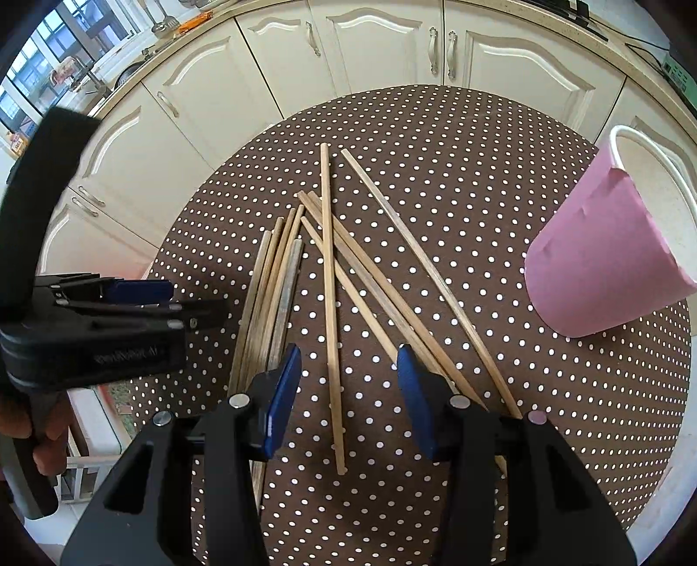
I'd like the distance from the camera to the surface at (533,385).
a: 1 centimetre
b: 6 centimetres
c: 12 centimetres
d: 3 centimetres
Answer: c
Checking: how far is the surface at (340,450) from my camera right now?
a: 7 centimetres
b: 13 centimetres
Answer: b
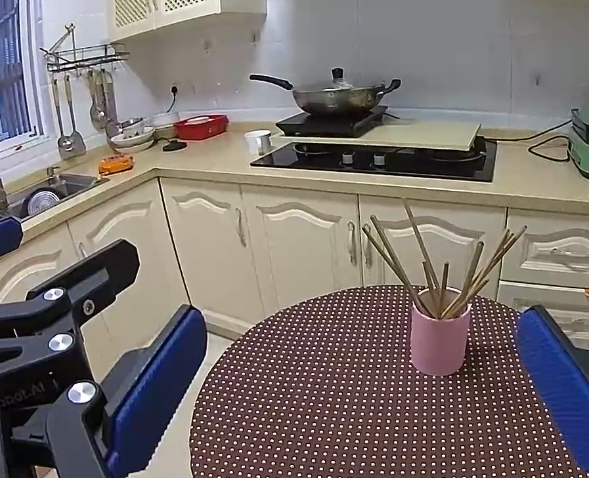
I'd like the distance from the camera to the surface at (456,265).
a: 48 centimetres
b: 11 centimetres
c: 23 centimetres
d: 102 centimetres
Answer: d
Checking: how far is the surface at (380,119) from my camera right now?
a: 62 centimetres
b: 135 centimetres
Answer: b
